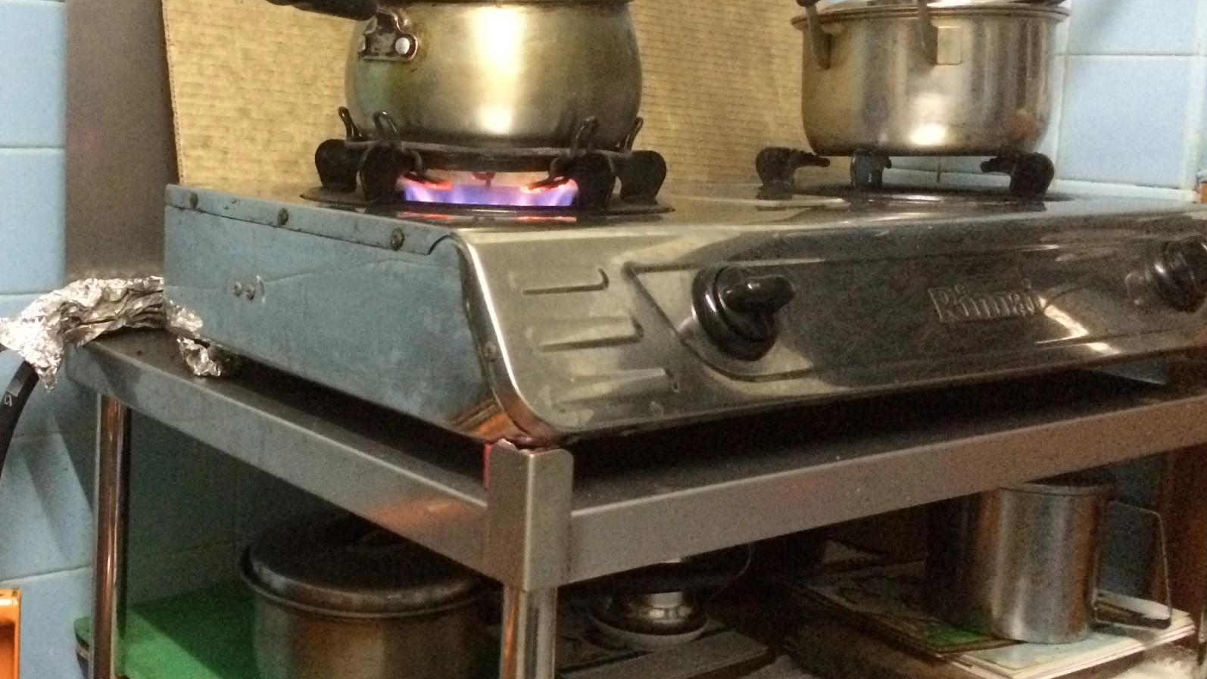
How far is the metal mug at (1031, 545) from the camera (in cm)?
111.4
